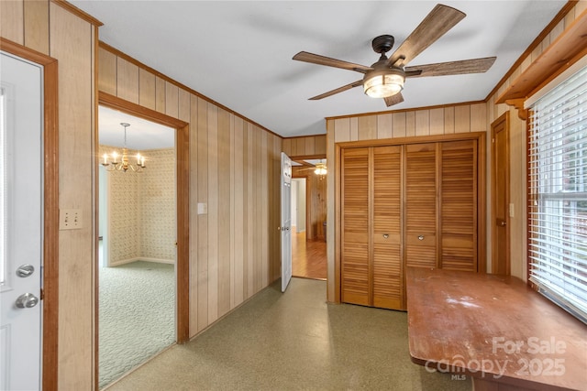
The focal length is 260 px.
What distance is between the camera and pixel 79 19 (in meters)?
1.46

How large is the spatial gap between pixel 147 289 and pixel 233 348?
7.22 feet

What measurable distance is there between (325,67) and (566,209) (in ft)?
5.73

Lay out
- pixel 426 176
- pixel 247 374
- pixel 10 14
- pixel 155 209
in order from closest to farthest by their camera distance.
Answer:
1. pixel 10 14
2. pixel 247 374
3. pixel 426 176
4. pixel 155 209

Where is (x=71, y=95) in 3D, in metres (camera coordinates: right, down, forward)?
(-1.22, -0.55, 1.42)

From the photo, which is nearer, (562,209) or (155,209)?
(562,209)

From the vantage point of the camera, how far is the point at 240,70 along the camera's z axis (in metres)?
2.10

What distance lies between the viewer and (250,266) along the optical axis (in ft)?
11.7

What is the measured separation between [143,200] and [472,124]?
20.0ft

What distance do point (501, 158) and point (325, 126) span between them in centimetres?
215

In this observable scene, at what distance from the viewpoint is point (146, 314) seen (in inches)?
119

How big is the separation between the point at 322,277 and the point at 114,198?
4436 millimetres

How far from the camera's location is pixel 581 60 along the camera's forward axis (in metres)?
1.17

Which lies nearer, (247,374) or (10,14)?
(10,14)

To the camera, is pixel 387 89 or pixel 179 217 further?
pixel 179 217

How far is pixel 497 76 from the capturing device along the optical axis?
2.21 metres

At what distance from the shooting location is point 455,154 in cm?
294

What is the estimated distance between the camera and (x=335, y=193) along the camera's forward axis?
3352 millimetres

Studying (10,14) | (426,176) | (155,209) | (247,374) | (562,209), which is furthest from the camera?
(155,209)

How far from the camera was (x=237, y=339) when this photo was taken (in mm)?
2514

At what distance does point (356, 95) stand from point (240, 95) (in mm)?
1174

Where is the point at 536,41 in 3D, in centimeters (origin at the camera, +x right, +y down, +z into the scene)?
(158, -101, 168)

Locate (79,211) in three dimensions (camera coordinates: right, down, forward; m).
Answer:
(-1.20, 0.09, 1.44)
